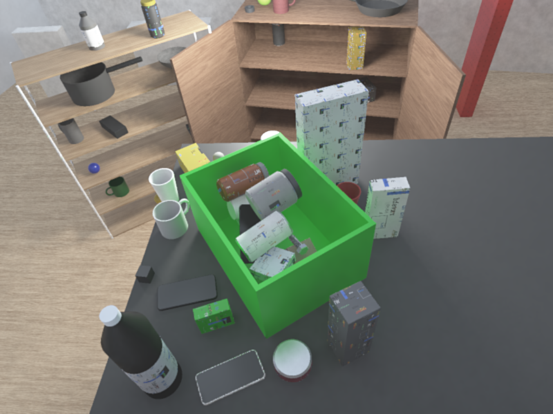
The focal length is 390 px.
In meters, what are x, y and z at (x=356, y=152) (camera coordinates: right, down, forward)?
(0.232, -0.159, 1.136)

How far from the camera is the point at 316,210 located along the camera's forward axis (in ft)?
3.52

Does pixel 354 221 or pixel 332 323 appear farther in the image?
pixel 354 221

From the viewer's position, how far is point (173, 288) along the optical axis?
1.02 metres

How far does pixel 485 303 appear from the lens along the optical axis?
94.0cm

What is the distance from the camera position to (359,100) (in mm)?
1006

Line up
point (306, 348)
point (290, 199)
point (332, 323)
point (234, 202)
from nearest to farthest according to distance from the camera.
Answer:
point (332, 323) → point (306, 348) → point (290, 199) → point (234, 202)

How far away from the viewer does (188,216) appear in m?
1.20

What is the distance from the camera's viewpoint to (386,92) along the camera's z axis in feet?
7.22

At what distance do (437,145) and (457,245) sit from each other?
42.6 centimetres

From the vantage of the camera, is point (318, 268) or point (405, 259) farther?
point (405, 259)

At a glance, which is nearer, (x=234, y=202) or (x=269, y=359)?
(x=269, y=359)

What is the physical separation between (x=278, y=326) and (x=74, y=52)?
1.52 metres

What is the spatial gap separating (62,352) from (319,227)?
4.768ft

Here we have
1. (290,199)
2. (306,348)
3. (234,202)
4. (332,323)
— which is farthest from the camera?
(234,202)

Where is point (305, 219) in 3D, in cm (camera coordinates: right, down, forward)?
(8.5, 3.6, 115.3)

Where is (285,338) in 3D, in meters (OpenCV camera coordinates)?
(0.020, 0.309, 0.917)

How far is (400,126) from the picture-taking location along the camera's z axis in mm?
2046

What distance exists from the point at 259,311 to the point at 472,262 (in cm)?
58.2

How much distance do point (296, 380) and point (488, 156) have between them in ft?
3.11

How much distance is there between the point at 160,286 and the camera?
1.03 meters

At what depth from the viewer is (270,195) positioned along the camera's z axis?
911mm

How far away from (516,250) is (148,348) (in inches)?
36.67
